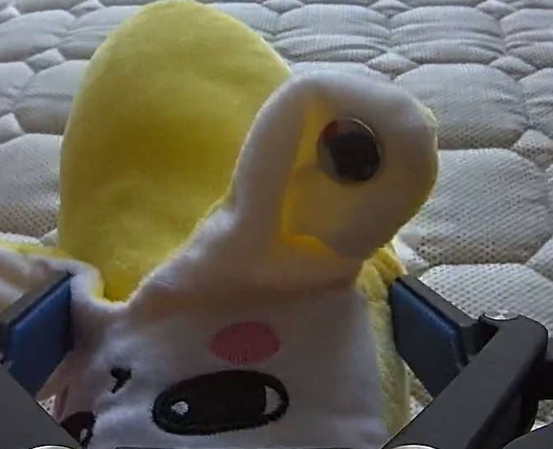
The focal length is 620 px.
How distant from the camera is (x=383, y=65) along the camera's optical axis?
0.345m

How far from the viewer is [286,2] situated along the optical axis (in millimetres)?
401

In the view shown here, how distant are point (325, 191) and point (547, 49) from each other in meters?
0.294

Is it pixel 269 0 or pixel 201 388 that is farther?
pixel 269 0

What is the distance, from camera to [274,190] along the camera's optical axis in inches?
4.65

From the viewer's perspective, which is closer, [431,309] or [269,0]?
[431,309]

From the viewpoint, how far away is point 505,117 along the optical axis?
0.307 meters

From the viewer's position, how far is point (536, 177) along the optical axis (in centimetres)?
27.8

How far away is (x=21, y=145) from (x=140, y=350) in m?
0.229

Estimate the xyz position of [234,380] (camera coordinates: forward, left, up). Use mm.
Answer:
(120, 8, -31)

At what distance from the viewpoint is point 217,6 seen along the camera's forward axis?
1.320ft

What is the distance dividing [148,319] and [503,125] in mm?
238

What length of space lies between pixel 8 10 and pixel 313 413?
0.427 m

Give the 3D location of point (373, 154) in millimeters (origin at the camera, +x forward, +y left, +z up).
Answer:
(118, -19, 13)

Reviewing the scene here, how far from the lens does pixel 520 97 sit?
0.316m

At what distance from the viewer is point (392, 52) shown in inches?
13.93

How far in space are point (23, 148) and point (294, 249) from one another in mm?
240

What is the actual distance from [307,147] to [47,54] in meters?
0.316

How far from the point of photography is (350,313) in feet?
0.425

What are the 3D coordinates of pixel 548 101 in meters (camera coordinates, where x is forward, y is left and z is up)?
(0.312, -0.150, 0.063)
